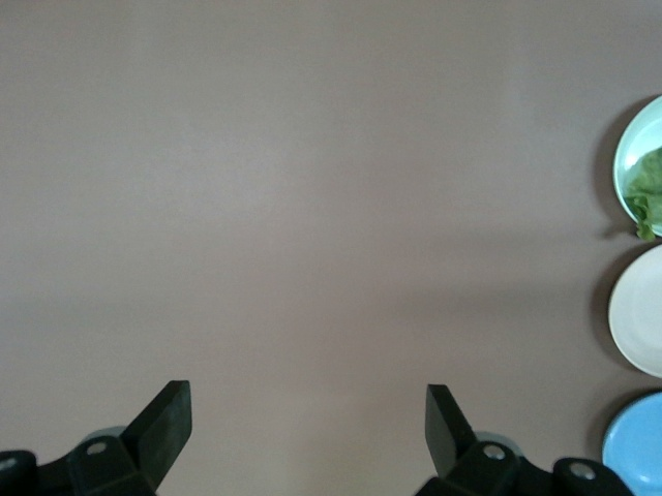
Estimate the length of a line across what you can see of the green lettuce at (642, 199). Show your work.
Real span ≈ 11.1 cm
Edge pixels: (642, 156), (642, 239)
Span in the image = 239 - 156 = 83 px
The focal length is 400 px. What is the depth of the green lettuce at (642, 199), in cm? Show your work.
Depth = focal length * real span / span in the image = 400 * 11.1 / 83 = 53.5 cm
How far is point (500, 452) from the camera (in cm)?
10.4
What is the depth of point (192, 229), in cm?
58.4
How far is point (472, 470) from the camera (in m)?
0.097
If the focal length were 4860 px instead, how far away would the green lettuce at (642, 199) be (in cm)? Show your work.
Depth = focal length * real span / span in the image = 4860 * 11.1 / 83 = 650.0 cm
